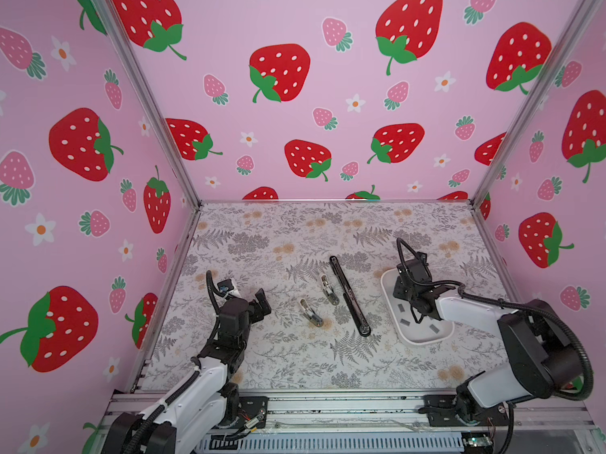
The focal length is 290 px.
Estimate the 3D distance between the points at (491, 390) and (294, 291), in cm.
59.2
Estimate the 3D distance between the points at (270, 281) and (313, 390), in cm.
36.6
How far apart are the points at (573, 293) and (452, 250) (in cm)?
36.5
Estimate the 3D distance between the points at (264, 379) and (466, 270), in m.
0.750
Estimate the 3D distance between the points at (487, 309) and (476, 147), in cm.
75.8
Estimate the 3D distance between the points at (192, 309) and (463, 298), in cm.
78.4
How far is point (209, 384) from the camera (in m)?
0.561
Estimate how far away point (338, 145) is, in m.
1.075
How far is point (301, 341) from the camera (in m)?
0.878
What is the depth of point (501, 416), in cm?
75.2
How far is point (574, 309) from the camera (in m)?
0.791
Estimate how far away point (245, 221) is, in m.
1.173
